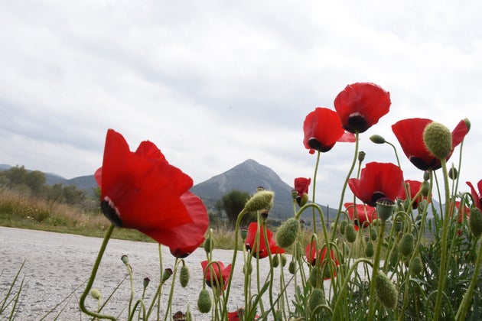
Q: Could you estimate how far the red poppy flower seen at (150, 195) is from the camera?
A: 0.322 m
